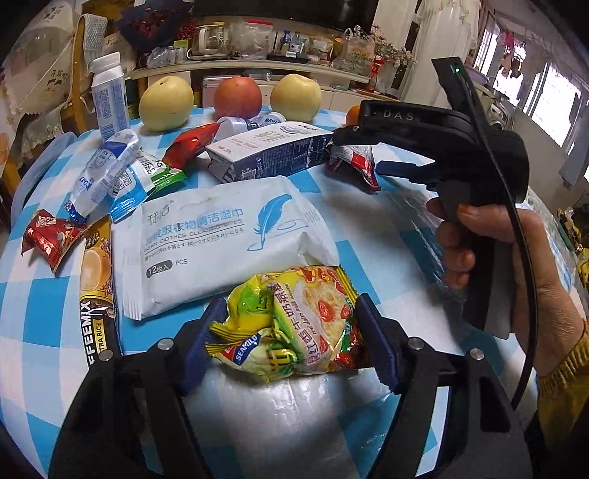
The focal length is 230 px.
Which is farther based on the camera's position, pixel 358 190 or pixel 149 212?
pixel 358 190

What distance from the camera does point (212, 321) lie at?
93 mm

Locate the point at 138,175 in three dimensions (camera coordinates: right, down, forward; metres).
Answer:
(-0.127, -0.055, 0.152)

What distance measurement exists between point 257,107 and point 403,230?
252 mm

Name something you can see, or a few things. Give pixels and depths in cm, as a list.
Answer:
- yellow oatmeal packet (290, 324): 9.2 cm

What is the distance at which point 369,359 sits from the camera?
0.099 metres

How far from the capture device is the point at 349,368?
0.324ft

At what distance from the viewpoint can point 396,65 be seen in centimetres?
119.0

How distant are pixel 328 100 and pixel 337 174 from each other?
1.305 metres

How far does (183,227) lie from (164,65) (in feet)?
4.051

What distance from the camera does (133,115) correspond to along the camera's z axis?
95.3 centimetres

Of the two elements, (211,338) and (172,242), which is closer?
(211,338)

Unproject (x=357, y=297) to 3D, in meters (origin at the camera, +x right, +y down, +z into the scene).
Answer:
(0.035, 0.029, 0.111)

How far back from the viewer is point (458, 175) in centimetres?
11.4

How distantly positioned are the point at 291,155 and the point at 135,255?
157 mm

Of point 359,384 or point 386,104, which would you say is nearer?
point 359,384

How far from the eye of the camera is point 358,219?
0.622 ft

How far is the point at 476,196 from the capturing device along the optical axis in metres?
0.110
